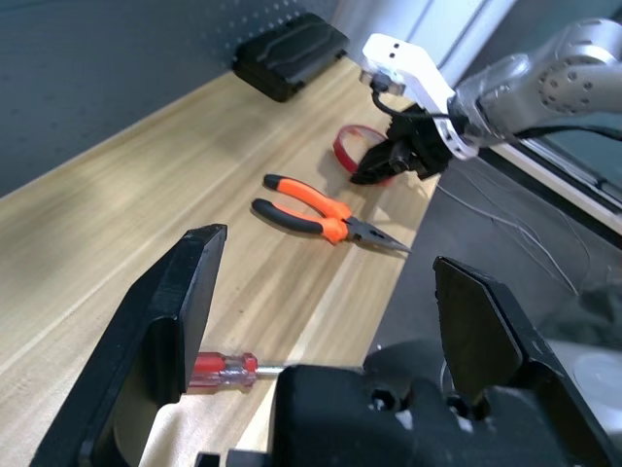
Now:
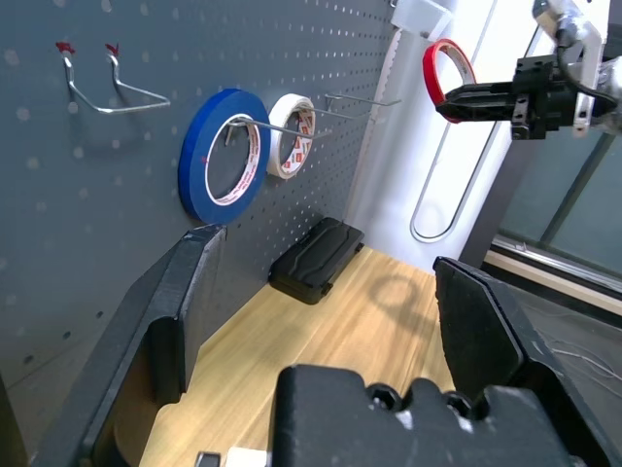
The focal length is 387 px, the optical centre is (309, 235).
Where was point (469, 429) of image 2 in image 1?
on the gripper
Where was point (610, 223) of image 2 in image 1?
hidden
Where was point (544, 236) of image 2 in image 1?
hidden
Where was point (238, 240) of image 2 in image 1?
out of view
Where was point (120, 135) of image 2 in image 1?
out of view
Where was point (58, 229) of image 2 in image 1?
out of view
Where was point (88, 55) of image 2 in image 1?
out of view
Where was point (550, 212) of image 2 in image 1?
hidden
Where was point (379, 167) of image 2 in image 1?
out of view
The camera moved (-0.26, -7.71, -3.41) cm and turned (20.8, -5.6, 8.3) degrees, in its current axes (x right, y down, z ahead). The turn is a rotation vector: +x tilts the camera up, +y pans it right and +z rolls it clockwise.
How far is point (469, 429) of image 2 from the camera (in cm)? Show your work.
In image 1: it moves with the camera, so can't triangulate
Depth ≈ 5.9 cm
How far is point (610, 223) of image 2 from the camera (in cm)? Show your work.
In image 1: hidden, so can't triangulate
Depth ≈ 171.7 cm
